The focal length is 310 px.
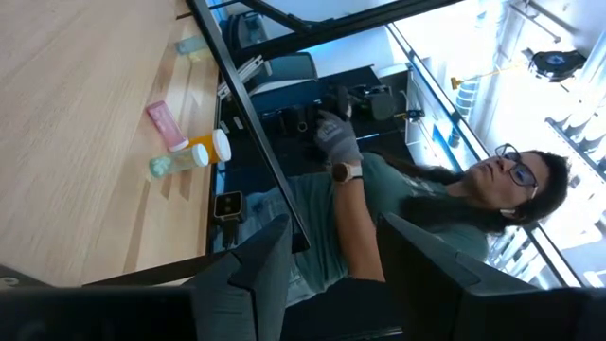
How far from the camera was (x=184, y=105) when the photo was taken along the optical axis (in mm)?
497

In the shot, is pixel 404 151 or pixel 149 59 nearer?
pixel 149 59

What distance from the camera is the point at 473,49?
3.37m

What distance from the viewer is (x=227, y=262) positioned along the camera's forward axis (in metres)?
0.07

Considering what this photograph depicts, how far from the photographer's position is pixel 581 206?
7.044 feet

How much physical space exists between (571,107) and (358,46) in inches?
84.08

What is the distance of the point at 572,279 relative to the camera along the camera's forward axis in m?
2.11

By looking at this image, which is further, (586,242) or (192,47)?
(586,242)

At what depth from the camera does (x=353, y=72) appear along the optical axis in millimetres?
3388

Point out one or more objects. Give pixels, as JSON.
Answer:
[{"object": "person", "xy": [398, 204]}]

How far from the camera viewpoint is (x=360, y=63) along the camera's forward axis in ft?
11.63

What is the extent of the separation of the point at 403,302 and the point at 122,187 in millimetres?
305

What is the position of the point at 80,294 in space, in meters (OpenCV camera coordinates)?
(-0.026, 0.014, 0.036)

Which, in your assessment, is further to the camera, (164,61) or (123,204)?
(164,61)

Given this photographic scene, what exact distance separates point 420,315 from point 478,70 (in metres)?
4.04

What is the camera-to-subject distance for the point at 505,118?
3.06m

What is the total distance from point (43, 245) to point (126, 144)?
14.2cm

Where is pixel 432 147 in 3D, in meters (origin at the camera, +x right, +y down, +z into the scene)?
(1.476, -0.306, 3.581)
